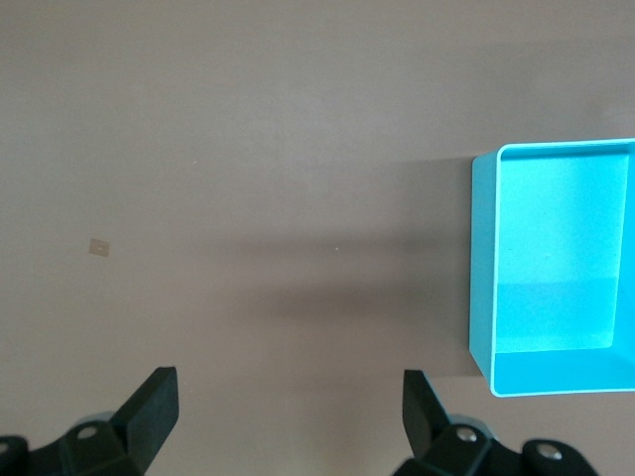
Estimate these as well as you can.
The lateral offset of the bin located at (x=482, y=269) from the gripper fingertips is 23.3 centimetres right.
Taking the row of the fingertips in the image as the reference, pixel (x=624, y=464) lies below it.
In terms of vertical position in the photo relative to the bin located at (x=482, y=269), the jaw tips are further down.
